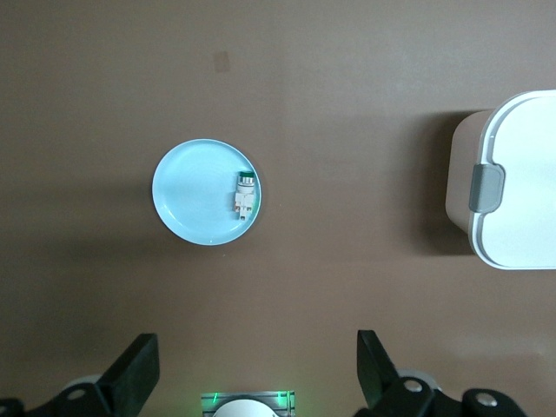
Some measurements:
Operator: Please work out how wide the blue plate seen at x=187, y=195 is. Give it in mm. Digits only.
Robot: 186
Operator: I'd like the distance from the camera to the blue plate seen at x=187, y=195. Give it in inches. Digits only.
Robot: 23.1
